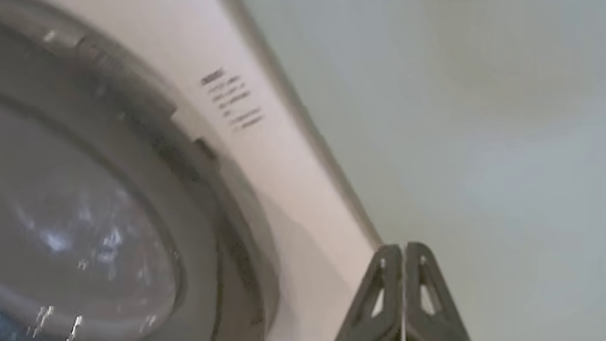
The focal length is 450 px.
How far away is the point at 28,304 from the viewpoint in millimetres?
571

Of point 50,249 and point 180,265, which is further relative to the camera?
point 50,249

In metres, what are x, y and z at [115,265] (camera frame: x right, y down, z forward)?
(-0.189, 0.100, 0.502)

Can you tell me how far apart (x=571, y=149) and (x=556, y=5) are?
0.108 metres

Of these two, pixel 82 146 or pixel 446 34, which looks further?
pixel 82 146

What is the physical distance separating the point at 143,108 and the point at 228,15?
8.7 cm

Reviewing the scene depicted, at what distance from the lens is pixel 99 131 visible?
374 mm

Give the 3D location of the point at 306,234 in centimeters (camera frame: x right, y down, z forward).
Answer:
(0.3, 5.8, 40.6)

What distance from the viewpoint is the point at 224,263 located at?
38.5 centimetres

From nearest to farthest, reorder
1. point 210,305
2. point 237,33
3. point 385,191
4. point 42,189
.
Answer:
point 237,33 → point 385,191 → point 210,305 → point 42,189

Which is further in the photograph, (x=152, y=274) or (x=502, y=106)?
(x=152, y=274)

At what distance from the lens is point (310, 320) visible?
1.518ft

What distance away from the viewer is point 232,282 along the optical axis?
393 millimetres

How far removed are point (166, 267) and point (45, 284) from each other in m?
0.193

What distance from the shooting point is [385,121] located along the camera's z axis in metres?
0.335

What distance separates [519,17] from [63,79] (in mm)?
317

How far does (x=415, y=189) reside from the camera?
0.358m

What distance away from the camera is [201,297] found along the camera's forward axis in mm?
430

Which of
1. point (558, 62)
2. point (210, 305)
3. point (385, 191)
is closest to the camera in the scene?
point (558, 62)

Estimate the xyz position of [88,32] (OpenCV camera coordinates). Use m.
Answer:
(-0.148, -0.096, 0.356)

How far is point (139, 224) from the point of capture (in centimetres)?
43.8

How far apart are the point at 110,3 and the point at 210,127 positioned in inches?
4.09

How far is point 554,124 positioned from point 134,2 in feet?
1.008
